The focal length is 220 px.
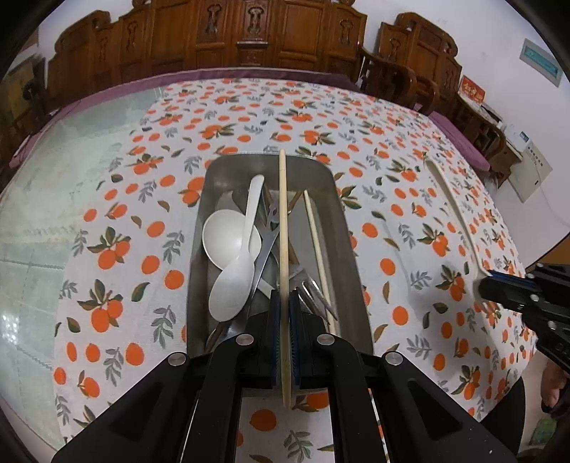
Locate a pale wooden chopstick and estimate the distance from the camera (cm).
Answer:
[317, 242], 22.1 cm

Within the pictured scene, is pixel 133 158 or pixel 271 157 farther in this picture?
pixel 133 158

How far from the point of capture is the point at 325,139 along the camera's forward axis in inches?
13.19

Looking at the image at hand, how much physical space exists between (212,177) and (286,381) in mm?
184

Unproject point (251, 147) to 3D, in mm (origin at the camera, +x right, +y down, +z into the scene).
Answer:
(-48, -137, 295)

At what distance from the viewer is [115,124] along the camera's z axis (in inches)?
12.50

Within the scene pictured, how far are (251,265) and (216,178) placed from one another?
0.10 m

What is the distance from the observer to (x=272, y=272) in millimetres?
197

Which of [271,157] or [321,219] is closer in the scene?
[271,157]

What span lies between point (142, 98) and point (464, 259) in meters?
0.76

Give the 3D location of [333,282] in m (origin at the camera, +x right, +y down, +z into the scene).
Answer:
(0.046, 0.038, 0.203)

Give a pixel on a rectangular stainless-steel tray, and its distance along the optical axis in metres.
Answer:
[340,240], 0.189 metres

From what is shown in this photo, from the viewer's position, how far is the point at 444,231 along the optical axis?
27.1 centimetres

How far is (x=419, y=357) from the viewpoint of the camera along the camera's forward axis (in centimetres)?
17.5

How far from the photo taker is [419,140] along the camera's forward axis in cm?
42.1

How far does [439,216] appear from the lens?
28.7 centimetres

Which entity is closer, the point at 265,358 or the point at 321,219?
the point at 265,358

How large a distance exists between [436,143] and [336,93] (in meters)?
0.31

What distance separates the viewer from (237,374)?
2.54 inches
